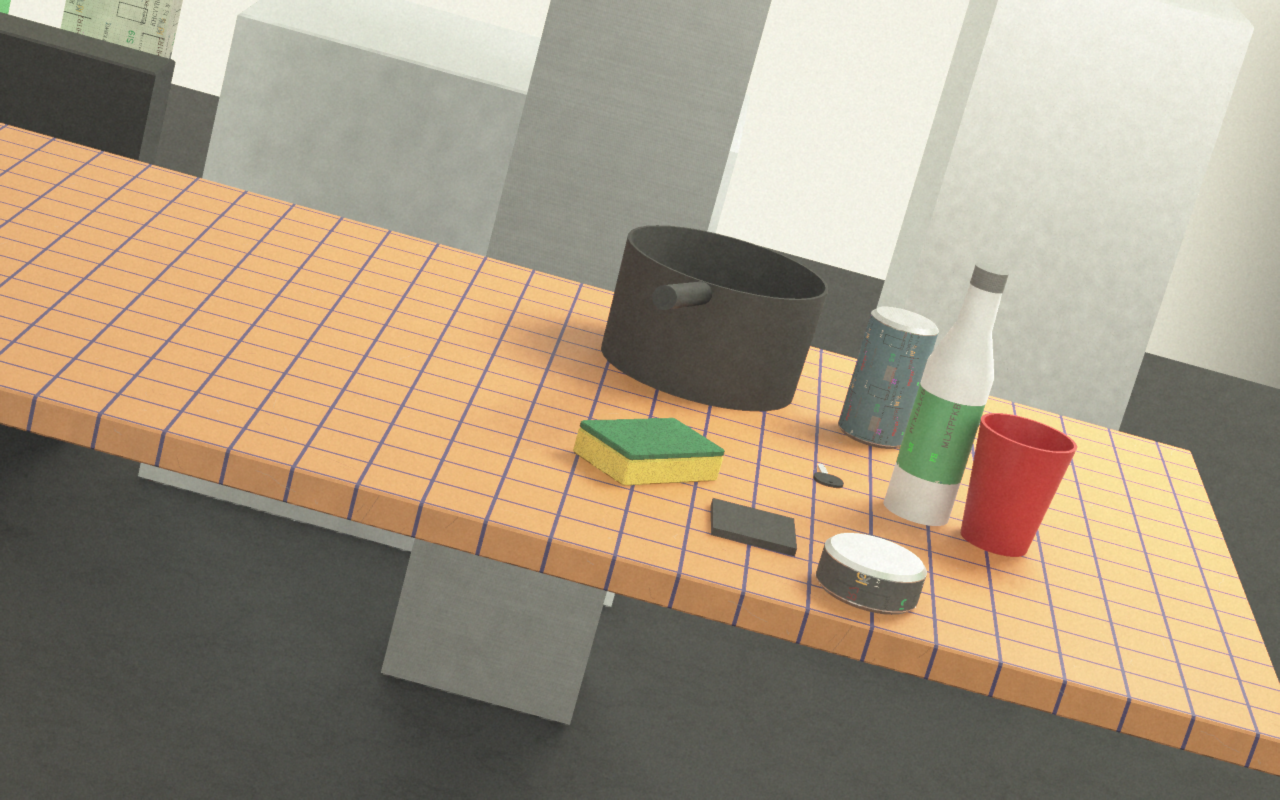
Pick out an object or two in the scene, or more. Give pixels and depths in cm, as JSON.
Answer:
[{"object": "cup", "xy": [1013, 482], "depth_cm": 226.2}, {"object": "bottle", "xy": [948, 408], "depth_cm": 228.1}]

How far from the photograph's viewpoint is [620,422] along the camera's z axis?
2267 millimetres

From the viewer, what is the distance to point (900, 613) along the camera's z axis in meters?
2.09

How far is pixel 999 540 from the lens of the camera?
2285 millimetres

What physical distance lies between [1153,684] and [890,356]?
1.586 feet

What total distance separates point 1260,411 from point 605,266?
11.094 ft

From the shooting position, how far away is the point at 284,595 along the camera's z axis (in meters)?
4.04

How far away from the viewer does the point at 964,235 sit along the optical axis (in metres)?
4.19

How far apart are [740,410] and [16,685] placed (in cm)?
145.2

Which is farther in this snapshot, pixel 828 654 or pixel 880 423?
pixel 828 654

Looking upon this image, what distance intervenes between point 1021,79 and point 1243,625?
1.96m

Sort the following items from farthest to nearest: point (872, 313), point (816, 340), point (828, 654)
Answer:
point (816, 340) > point (828, 654) > point (872, 313)

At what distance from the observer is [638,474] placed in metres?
2.21

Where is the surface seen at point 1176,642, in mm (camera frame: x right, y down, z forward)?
(448, 202, 2199)

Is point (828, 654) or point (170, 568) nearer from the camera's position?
point (170, 568)

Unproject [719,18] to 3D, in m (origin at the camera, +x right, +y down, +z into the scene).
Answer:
(0.107, -0.512, 3.537)

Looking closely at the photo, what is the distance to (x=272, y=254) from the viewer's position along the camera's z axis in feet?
8.43

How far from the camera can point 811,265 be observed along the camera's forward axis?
683.1cm
